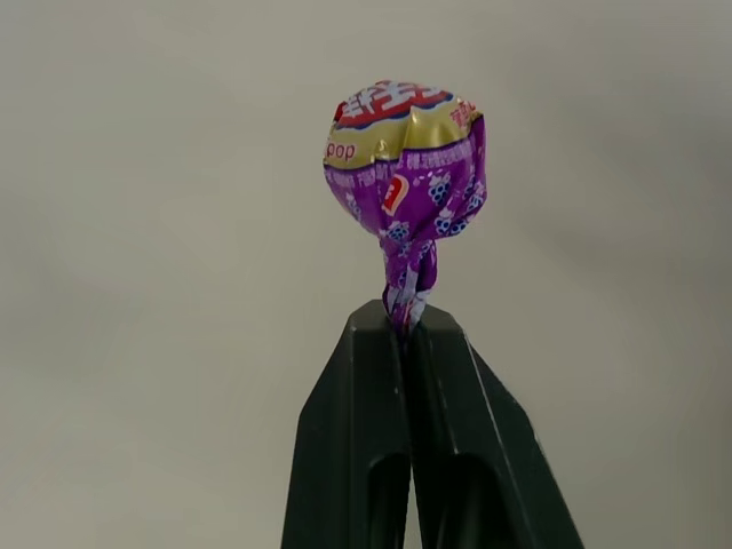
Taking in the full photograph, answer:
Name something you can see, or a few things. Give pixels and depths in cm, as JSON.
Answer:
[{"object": "purple lollipop", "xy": [402, 160], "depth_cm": 7.5}]

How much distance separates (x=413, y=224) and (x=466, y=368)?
0.083 feet

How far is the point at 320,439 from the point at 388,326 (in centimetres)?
2.4

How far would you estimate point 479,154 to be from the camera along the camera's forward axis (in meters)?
0.079

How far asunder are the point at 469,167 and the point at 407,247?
17mm

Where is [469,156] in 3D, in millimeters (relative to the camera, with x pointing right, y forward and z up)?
(18, 77, 21)

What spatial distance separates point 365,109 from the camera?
0.081 metres

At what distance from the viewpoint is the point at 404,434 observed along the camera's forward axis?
2.35 inches

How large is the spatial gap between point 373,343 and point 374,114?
0.132 ft

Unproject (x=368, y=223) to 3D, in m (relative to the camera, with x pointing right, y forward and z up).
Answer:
(0.000, 0.080, 0.009)

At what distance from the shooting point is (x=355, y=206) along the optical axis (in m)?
0.081

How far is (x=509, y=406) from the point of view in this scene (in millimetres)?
66

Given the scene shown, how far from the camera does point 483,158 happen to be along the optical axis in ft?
0.262

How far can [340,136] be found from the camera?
3.25 inches

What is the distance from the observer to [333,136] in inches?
3.31
